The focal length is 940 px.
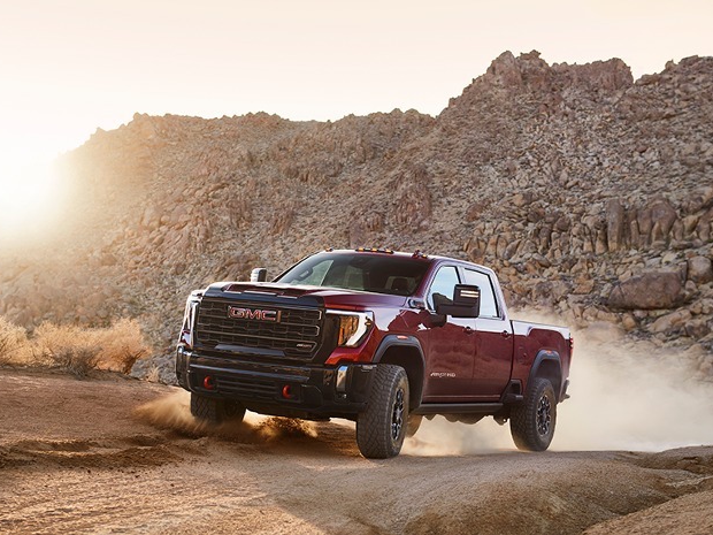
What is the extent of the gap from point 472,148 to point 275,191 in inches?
389

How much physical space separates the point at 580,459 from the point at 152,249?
35.5 m

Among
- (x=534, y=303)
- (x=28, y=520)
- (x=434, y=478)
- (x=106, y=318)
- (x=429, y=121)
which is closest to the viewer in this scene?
(x=28, y=520)

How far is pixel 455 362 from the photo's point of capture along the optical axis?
1098cm

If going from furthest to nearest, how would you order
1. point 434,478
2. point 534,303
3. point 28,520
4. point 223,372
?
point 534,303 > point 223,372 > point 434,478 > point 28,520

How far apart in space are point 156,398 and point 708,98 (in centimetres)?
3344

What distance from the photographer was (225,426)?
10.5m

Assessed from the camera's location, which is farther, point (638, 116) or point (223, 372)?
point (638, 116)

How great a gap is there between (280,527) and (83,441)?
354cm

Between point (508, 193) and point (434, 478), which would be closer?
point (434, 478)

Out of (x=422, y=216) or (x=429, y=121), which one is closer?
(x=422, y=216)

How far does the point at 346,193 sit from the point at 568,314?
1598 cm

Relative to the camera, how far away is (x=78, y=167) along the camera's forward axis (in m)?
54.5

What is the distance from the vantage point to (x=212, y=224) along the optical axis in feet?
143

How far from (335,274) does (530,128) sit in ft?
111

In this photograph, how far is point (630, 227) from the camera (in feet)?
110

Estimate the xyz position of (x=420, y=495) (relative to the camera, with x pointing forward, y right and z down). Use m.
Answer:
(7.11, 0.49, 1.73)

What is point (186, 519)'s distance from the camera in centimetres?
591

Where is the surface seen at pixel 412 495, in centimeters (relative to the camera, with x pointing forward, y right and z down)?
(714, 43, 174)

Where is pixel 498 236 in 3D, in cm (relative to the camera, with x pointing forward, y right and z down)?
(3595, 548, -120)

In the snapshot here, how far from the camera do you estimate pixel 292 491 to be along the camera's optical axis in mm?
7271

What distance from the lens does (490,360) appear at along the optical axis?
11762 millimetres

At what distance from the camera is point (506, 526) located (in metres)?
6.24
